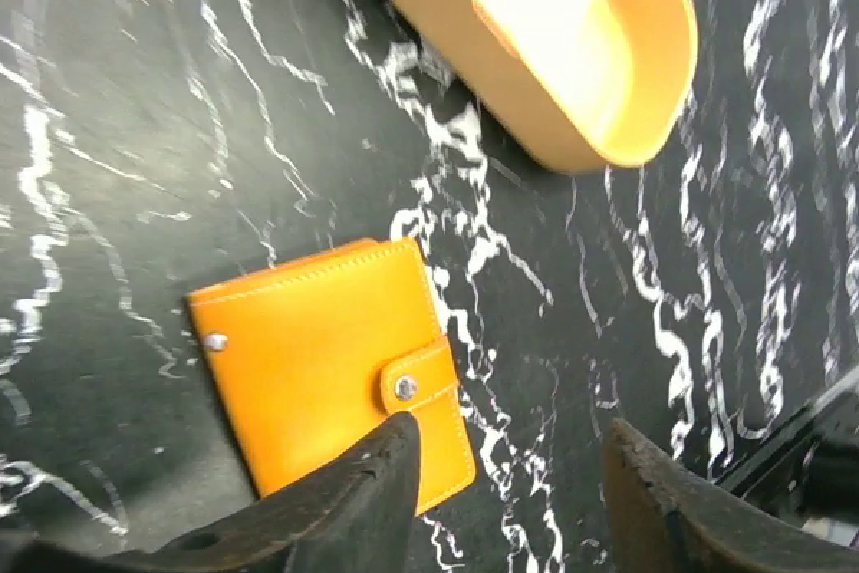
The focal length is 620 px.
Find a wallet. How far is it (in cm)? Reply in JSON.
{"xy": [328, 348], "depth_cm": 21.2}
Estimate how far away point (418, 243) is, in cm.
25.2
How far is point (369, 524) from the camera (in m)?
0.095
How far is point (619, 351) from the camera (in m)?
0.336
